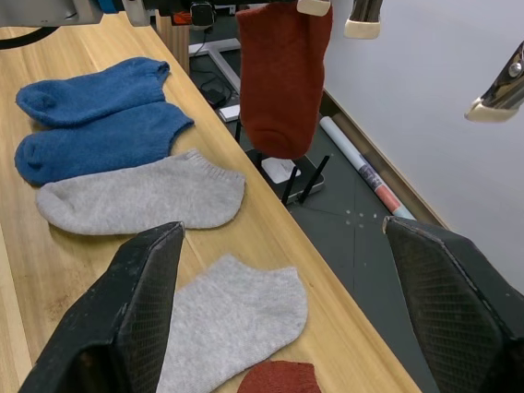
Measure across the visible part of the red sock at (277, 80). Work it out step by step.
Real span ≈ 8.1 cm
Opposite edges: (241, 80), (323, 80)
Span in the image = 323 - 241 = 82 px
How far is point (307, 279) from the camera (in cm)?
32.5
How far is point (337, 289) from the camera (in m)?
0.323
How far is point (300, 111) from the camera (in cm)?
36.9
